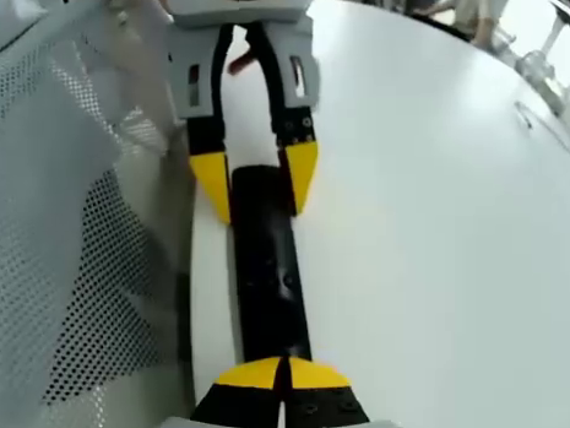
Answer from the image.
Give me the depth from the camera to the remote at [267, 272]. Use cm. 14 centimeters
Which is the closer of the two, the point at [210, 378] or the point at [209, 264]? The point at [210, 378]
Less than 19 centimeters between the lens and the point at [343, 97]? No
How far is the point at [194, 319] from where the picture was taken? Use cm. 13 centimeters
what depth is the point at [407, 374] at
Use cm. 13 centimeters
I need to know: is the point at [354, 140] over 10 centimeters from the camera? Yes
